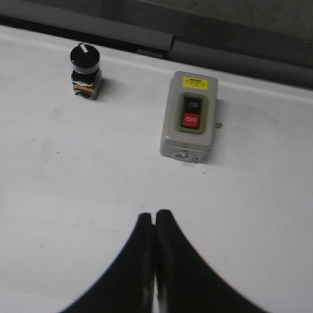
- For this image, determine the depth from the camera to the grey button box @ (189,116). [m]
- 0.373 m.
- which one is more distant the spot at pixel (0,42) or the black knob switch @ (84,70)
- The spot at pixel (0,42).
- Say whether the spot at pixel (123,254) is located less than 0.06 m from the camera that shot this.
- No.
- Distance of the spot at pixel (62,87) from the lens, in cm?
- 42.7 cm.
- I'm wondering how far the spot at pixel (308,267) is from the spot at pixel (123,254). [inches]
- 14.0 in.
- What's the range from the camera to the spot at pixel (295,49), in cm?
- 40.5 cm.
